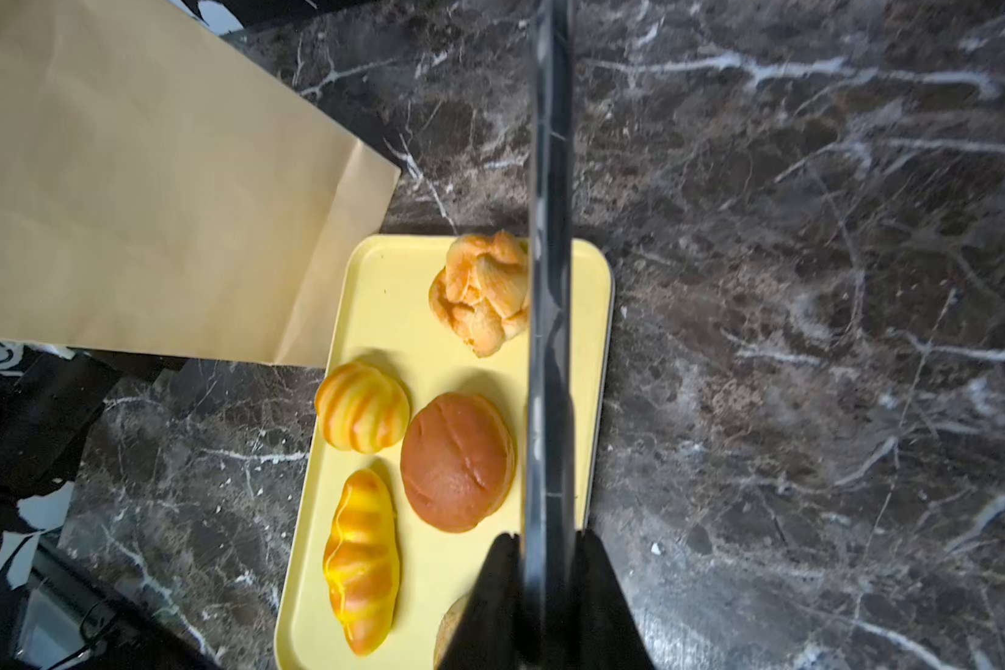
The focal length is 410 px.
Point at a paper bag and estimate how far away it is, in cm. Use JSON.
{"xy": [170, 203], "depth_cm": 28.8}
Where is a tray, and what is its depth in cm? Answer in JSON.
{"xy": [389, 332], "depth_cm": 39.2}
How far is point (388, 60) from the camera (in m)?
0.468
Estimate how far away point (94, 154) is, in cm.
24.8
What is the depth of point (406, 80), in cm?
45.1
